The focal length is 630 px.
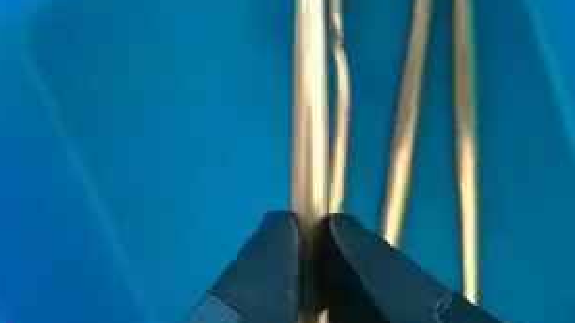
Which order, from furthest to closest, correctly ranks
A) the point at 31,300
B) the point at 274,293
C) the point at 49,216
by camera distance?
the point at 49,216 > the point at 31,300 > the point at 274,293

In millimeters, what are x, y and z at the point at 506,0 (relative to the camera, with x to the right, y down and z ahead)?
(67, -49, 193)

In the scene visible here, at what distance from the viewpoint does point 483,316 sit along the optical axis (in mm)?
72

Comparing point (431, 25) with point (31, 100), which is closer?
point (431, 25)

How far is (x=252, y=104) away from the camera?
0.21 m

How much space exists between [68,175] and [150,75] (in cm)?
5.0

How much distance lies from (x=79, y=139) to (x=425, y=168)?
4.89 inches

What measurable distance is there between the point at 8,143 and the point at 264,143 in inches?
3.38

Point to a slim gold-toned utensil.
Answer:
(306, 29)

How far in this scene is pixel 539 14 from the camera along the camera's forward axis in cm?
19.1

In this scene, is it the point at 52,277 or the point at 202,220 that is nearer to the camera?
the point at 52,277

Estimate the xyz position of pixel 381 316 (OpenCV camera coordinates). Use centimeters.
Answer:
(1.1, 1.8, 7.4)

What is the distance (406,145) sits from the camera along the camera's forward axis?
208 mm

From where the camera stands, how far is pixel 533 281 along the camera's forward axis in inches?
8.45

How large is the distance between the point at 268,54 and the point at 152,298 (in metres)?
0.10

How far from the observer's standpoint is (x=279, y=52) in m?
0.21

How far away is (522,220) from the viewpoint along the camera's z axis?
0.21 metres

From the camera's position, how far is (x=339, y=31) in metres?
0.20
